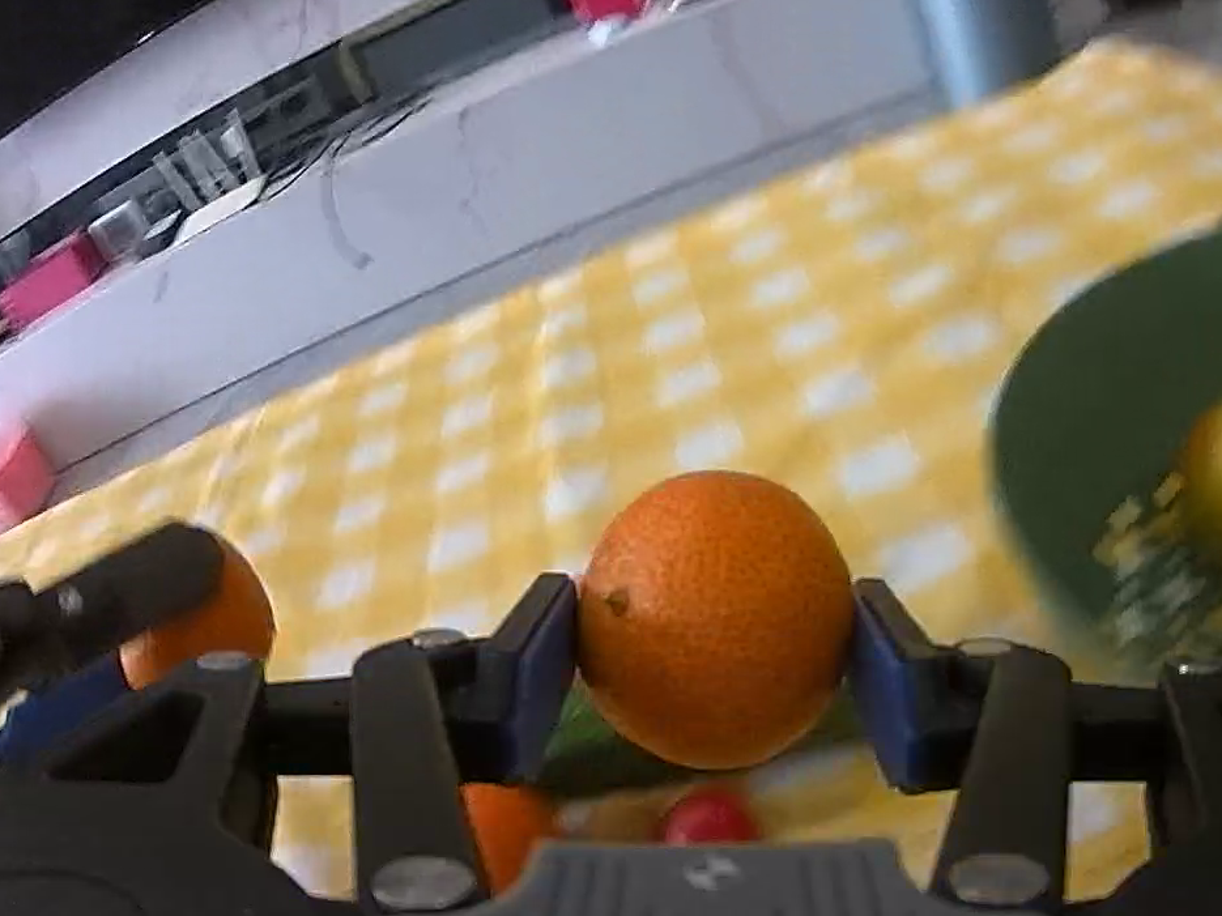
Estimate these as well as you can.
Would it be correct to say the small red fruit at (710, 818) sits farther from the lens than the dimpled round orange at (716, 620)?
Yes.
Suppose a depth sensor read the dimpled round orange at (716, 620) as exactly as far away as the small red fruit at (710, 818), and the reading for the small red fruit at (710, 818) was accurate. Was the reading for the dimpled round orange at (716, 620) too high or too low?
Too high.
